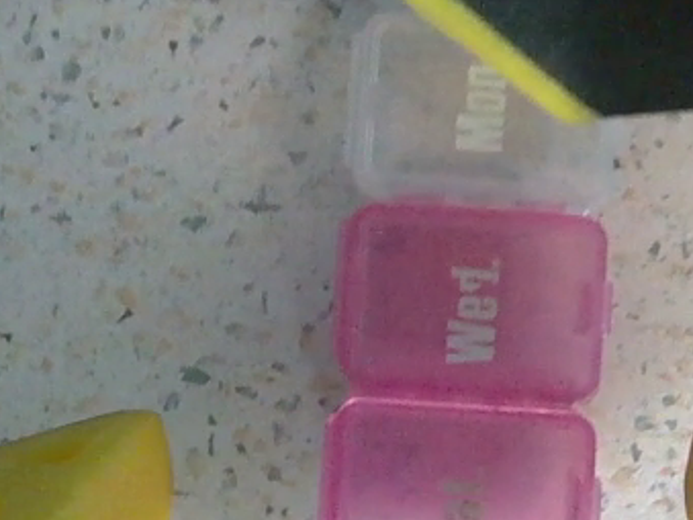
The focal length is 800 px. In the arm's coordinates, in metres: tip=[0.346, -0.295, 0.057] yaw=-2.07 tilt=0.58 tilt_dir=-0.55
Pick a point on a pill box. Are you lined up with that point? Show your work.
Pill box: at (463, 500)
Spot straight below the gripper: (421, 416)
Error right in the picture ≈ 0.005 m
Error up in the picture ≈ -0.012 m
Picture right, in the arm's axes = (cos(yaw), sin(yaw)) = (cos(-2.07), sin(-2.07)) = (-0.479, -0.878)
Picture up, in the arm's axes = (-sin(yaw), cos(yaw)) = (0.878, -0.479)
Move = error right × picture right + error up × picture up = 0.005 × (-0.479, -0.878) + (-0.012) × (0.878, -0.479) = (-0.013, 0.001) m
Target = tip + move = (0.346, -0.295) + (-0.013, 0.001) = (0.333, -0.294) m
Length of the move = √((-0.013)² + 0.001²) = 0.013 m
Lined up (within 0.02 m)? 0.013 < 0.02, so yes
